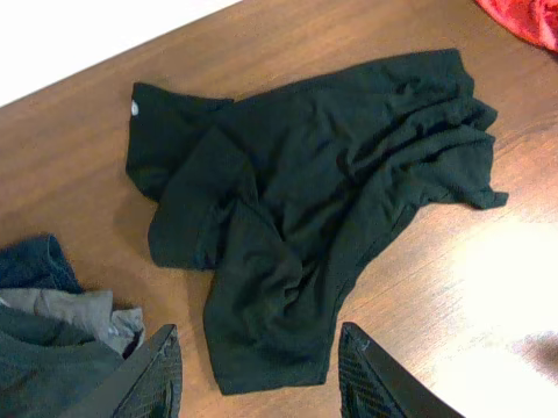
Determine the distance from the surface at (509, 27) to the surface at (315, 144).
~39.8 cm.
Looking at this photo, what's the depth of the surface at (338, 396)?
~46.0 cm.
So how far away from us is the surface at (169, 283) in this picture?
~47.0 cm.
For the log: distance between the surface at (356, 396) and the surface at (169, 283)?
~42.2 cm.
